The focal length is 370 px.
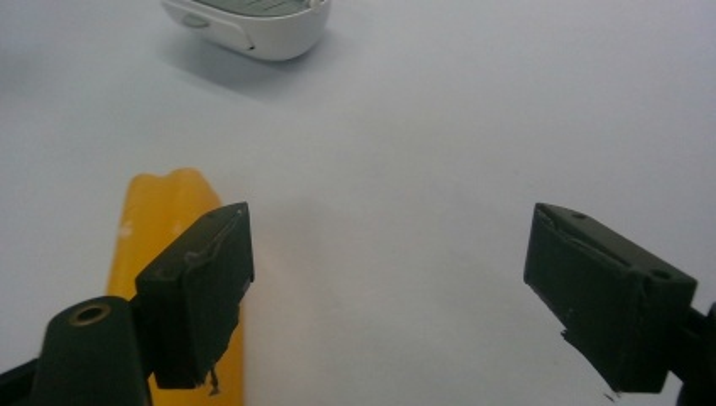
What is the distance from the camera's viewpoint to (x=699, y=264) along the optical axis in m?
0.183

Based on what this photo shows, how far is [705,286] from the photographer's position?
17.8cm

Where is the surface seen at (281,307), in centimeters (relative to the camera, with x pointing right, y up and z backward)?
(-3.9, -5.4, -18.8)

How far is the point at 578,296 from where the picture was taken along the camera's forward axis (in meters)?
0.077

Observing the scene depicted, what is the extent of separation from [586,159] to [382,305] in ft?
0.495

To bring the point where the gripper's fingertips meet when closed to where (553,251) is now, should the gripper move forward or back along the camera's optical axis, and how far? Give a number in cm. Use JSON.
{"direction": "back", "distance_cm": 2.7}

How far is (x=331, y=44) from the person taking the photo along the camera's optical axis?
0.290 meters

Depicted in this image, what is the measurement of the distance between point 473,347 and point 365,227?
0.082 meters

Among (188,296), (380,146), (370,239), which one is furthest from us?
(380,146)

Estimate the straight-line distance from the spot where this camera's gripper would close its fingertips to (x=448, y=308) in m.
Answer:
0.091

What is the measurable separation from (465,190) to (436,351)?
9.2 cm

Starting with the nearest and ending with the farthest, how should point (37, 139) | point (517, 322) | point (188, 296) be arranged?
point (188, 296)
point (517, 322)
point (37, 139)

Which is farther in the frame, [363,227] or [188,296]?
[363,227]

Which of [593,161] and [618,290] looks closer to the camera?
[618,290]

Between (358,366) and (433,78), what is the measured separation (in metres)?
0.197

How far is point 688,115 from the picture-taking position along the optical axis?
0.230 metres

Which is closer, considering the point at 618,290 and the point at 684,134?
the point at 618,290

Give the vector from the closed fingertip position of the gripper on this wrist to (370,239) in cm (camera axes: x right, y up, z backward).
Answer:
(-0.1, -1.4, -9.1)

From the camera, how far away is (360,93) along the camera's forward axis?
10.27 inches

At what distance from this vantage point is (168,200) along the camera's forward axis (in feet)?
0.478

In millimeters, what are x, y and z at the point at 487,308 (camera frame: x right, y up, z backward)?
(64, -52, -181)

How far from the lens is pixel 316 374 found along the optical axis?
17.1 centimetres

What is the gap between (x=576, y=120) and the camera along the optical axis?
0.234 m

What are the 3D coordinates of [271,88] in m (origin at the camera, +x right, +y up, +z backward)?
(-0.064, 0.084, -0.271)

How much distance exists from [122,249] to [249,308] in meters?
0.073

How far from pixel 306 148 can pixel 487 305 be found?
0.143 meters

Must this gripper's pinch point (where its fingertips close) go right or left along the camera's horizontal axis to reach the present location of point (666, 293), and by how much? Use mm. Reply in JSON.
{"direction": "right", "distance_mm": 44}
